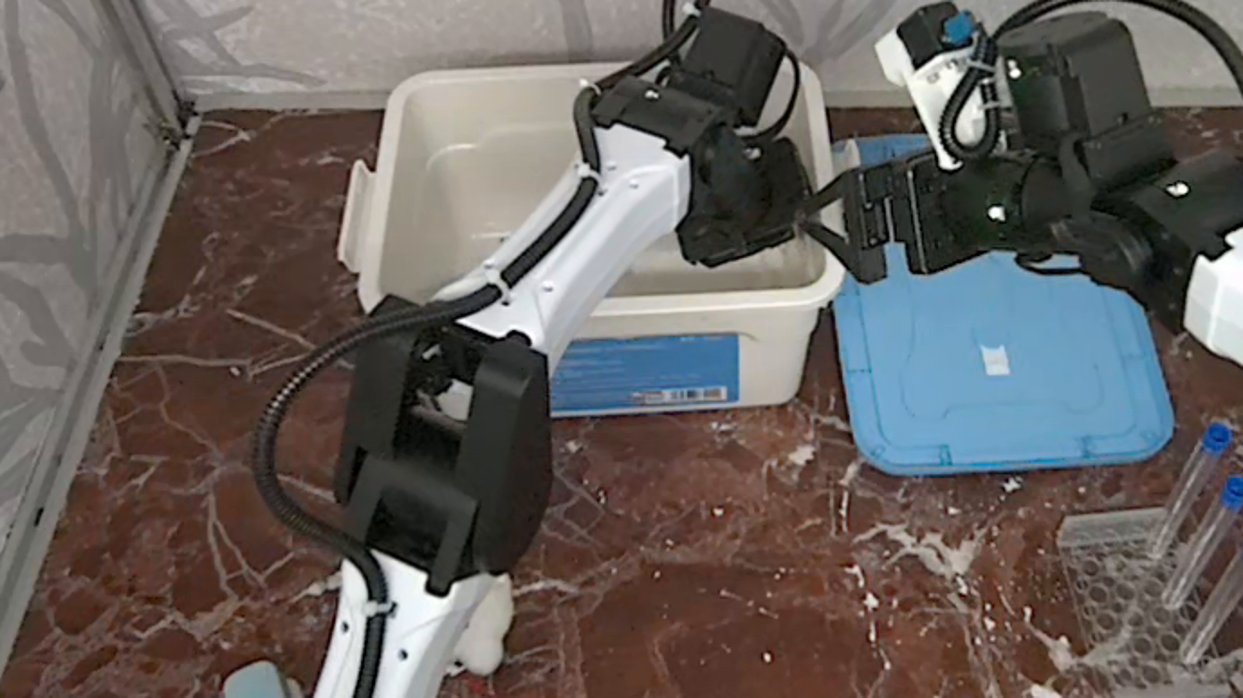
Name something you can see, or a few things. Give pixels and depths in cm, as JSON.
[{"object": "clear test tube rack", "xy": [1124, 632], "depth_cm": 91.6}]
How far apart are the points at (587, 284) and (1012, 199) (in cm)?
23.6
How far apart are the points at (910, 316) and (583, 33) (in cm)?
40.7
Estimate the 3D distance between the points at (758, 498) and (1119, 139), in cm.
44.2
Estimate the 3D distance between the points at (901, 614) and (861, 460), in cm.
11.8
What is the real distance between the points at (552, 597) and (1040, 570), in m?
0.346
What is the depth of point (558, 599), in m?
0.930
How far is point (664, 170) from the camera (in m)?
0.753
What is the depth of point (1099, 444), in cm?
100.3
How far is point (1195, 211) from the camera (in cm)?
60.9
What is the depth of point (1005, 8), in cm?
74.9
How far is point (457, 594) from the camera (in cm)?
65.0
